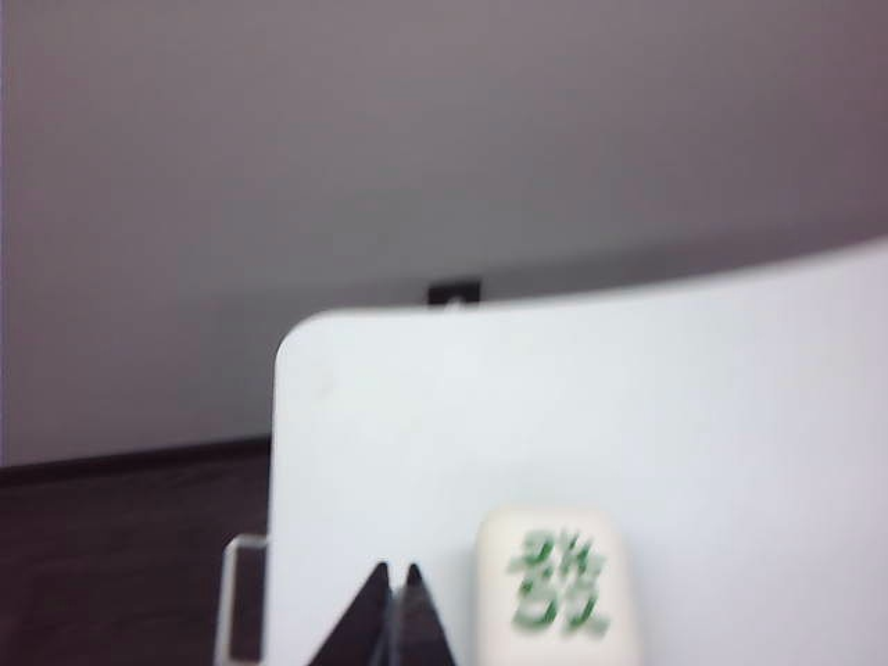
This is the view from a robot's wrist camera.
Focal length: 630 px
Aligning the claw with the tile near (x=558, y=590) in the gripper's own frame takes sixty-two millimetres right and two hundred two millimetres down.
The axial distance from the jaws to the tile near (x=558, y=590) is one hundred sixty-three millimetres.
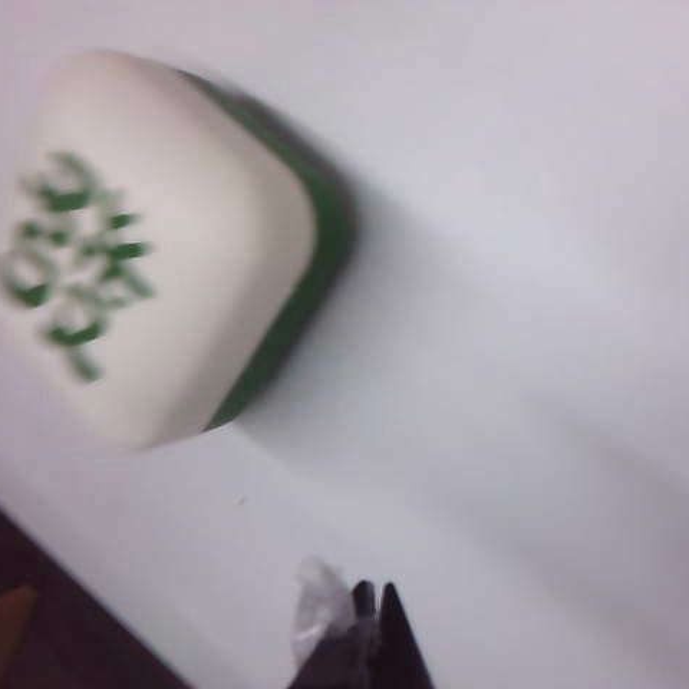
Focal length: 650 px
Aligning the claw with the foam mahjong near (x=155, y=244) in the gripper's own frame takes sixty-seven millimetres left and fourteen millimetres up.
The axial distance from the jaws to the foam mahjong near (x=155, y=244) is ninety-six millimetres.
